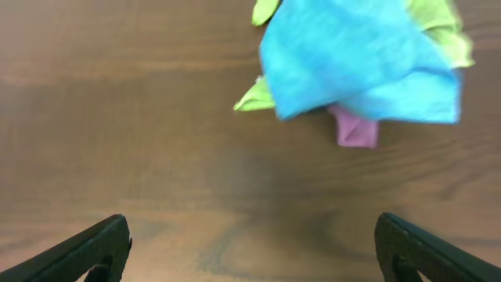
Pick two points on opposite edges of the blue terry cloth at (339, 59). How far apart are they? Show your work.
Actual span ≈ 18.0 cm
Edge pixels: (260, 58), (447, 62)
Span in pixels = sqrt((447 - 260)^2 + (62 - 58)^2) = 187 px
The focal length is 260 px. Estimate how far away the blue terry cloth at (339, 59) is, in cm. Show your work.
Distance from the camera = focal length * actual span / span in pixels = 260 * 18.0 / 187 = 25.0 cm
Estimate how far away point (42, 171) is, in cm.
25.8
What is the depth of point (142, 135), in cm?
27.3
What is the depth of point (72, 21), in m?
0.355
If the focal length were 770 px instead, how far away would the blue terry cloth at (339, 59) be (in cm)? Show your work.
Distance from the camera = focal length * actual span / span in pixels = 770 * 18.0 / 187 = 74.1 cm
